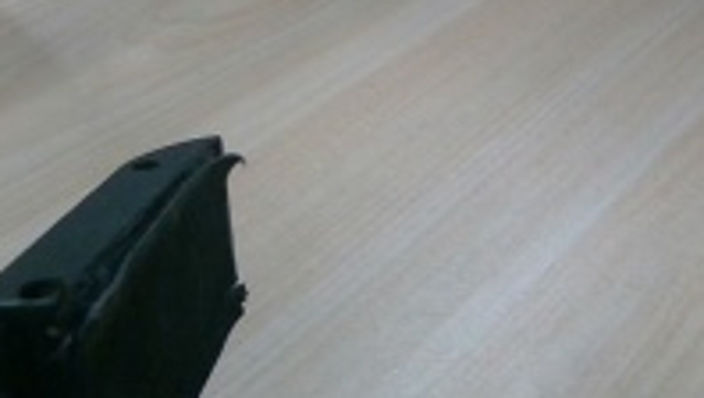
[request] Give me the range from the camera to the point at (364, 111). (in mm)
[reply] Roughly 215 millimetres from the viewpoint.
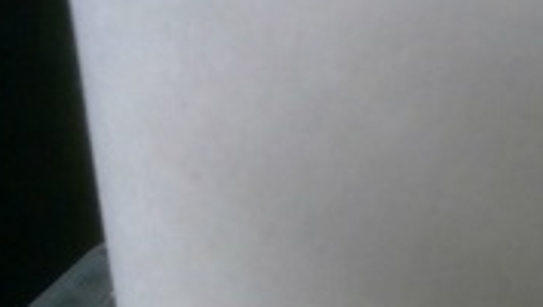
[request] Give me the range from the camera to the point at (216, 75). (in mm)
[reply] Roughly 44 millimetres from the viewpoint.
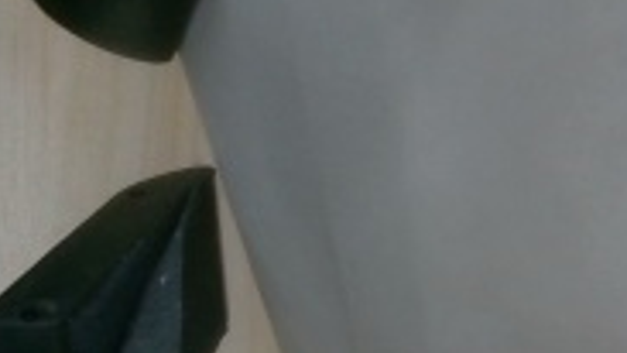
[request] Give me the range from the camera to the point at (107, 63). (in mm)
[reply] Roughly 207 millimetres from the viewpoint.
